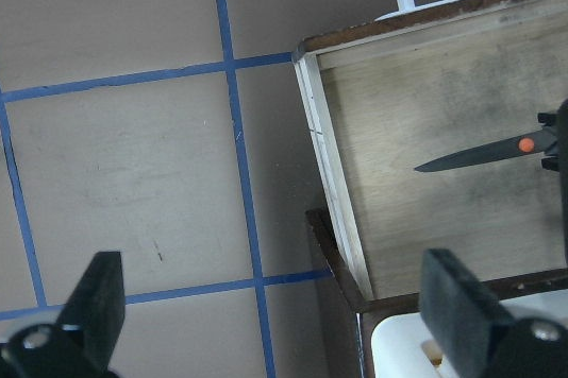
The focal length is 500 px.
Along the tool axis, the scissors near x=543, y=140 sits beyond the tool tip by 20.9 centimetres.
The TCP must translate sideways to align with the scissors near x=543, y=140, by 20.7 centimetres right.
